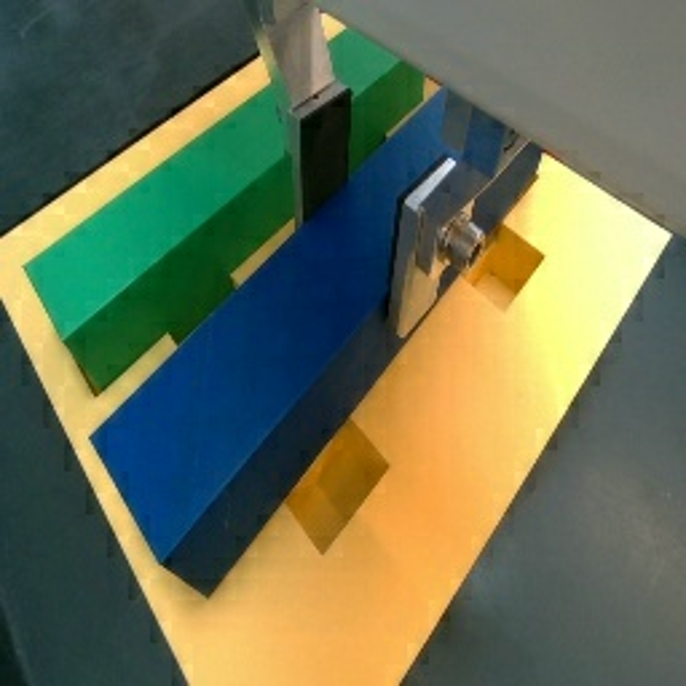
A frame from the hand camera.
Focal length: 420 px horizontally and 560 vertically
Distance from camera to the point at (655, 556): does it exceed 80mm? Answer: Yes
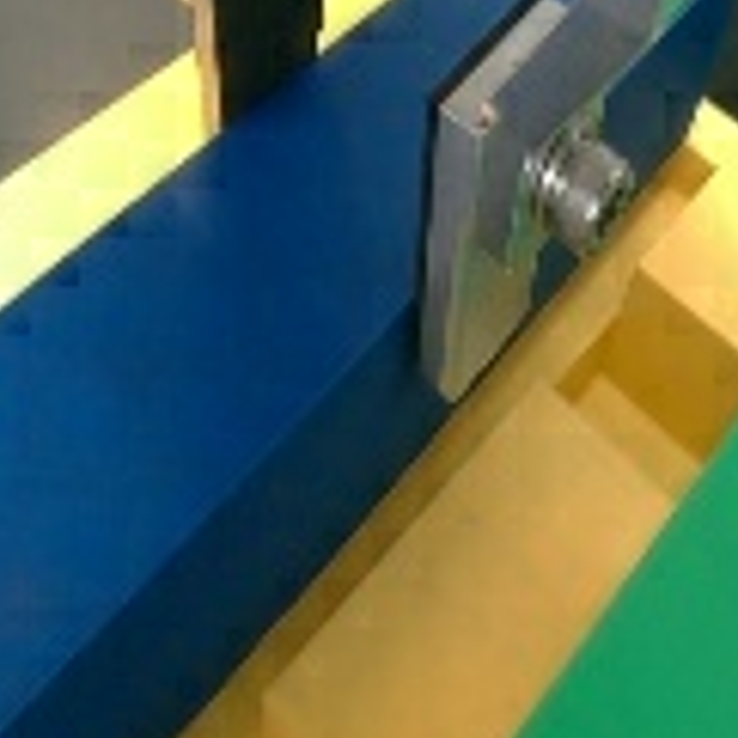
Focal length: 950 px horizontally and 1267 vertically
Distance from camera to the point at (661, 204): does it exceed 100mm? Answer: Yes
